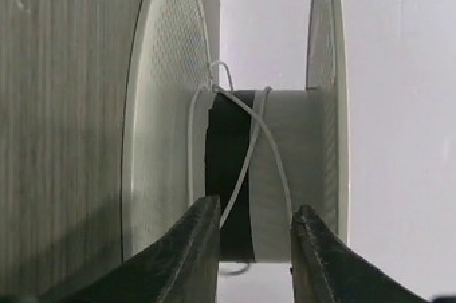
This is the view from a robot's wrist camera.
> How far off are the gripper fingertips from the spool at (x=158, y=121)? Answer in mm. Reply in plain English.
The spool at (x=158, y=121) lies roughly 67 mm from the fingertips.
